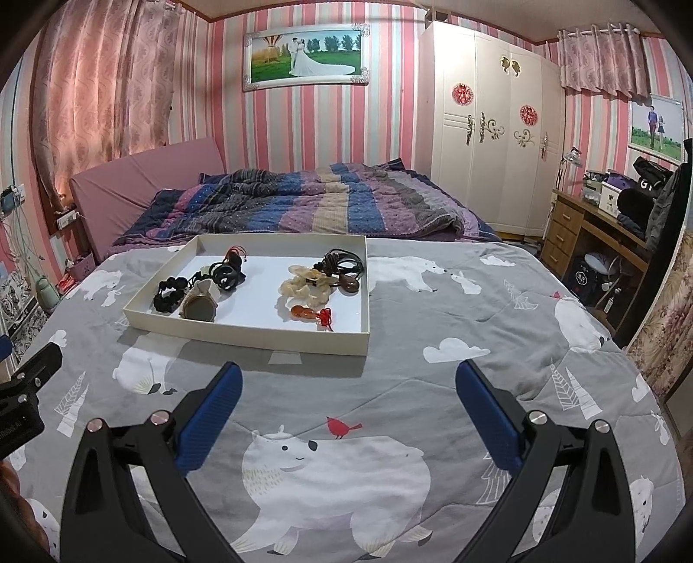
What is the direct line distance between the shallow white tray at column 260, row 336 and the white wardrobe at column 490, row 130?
approximately 2.69 m
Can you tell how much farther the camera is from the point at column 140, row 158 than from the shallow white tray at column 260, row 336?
approximately 1.10 m
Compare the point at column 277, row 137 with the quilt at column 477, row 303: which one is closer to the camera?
the quilt at column 477, row 303
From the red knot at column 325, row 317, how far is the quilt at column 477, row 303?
approximately 0.22 m
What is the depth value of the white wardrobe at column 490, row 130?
approximately 1.96 m
